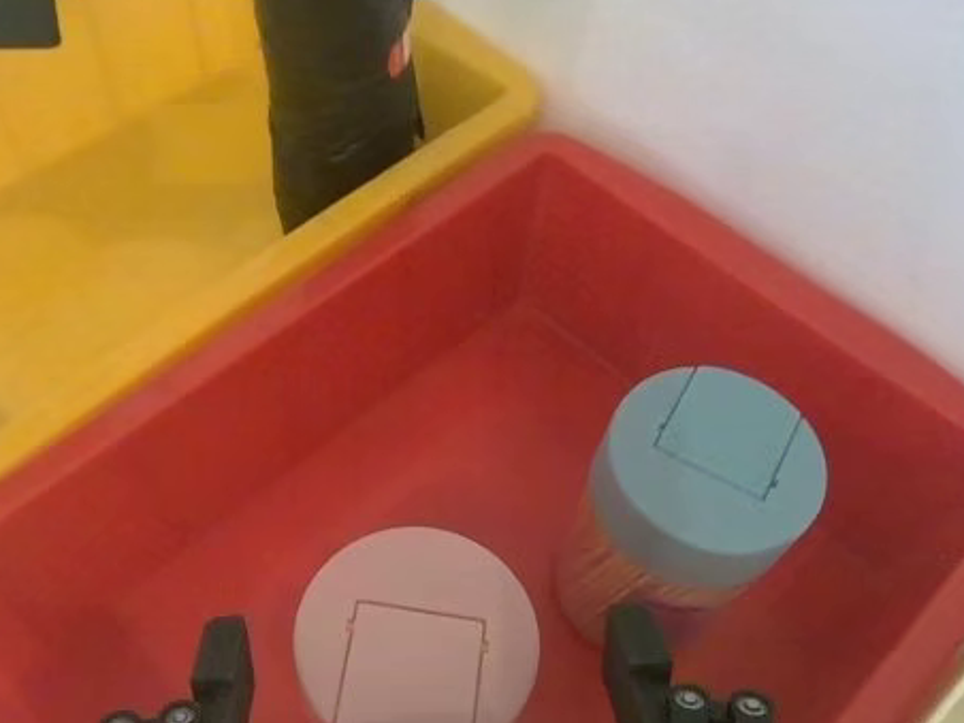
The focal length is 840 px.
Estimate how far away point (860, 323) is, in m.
0.230
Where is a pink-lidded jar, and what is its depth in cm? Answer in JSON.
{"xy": [412, 653], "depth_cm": 16.4}
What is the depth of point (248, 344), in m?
0.224
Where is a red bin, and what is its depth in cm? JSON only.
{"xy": [94, 542], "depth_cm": 22.8}
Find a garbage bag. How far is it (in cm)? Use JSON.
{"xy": [331, 75], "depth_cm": 23.8}
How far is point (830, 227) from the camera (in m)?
0.241
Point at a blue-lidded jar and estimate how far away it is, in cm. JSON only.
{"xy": [709, 470], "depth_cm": 18.6}
